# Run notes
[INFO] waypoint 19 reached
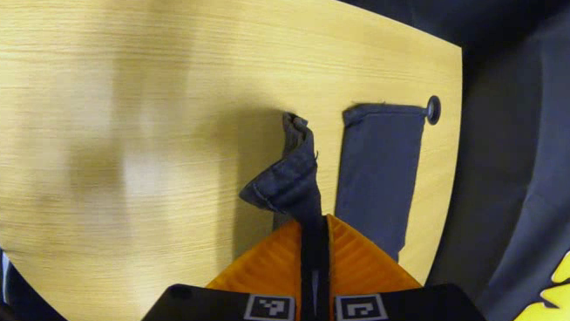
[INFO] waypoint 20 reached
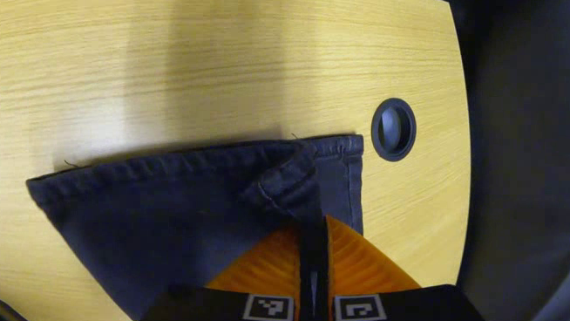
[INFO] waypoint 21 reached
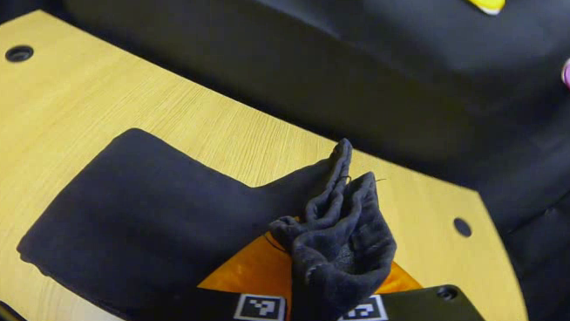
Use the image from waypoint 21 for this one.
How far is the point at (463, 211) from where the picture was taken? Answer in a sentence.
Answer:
I'd say 44.8 centimeters.
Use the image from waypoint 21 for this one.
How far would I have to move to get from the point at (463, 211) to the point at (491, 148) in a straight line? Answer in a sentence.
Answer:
I'd say 17.3 centimeters.
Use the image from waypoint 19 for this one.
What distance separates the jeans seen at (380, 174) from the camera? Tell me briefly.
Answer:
37.5 centimeters, roughly.
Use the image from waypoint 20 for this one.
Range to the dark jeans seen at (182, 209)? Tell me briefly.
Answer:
15.5 centimeters or so.
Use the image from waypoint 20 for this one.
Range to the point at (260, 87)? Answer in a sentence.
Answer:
I'd say 17.2 centimeters.
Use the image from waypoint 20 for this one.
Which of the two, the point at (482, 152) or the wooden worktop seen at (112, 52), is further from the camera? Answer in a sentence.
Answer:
The point at (482, 152) lies farther out.
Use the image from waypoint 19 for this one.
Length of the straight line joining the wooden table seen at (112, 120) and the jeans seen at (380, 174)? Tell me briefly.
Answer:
Best guess: 33.2 centimeters.
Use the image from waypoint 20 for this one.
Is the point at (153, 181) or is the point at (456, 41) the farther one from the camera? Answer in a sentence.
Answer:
The point at (456, 41) is the farther one.
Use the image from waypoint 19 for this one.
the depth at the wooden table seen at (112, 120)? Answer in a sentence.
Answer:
It's roughly 19.3 centimeters from the lens.
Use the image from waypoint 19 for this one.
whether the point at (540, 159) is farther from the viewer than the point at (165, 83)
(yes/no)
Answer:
yes
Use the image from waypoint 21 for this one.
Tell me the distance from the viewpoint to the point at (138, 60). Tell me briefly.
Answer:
Somewhere near 41.1 centimeters.
